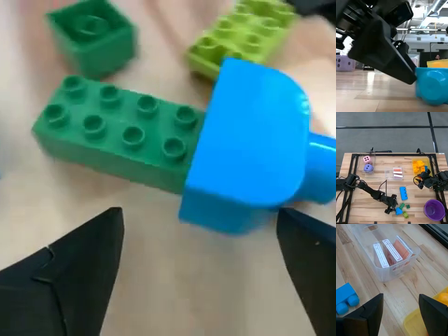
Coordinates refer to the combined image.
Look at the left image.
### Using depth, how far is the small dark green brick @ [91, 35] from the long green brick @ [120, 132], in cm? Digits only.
5.7

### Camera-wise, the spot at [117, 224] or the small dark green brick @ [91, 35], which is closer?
spot at [117, 224]

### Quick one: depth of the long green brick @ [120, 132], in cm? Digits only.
11.8

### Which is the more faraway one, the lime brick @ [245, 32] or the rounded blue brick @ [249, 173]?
lime brick

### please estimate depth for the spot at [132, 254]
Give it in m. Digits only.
0.116

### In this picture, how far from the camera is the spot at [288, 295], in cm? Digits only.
11.1

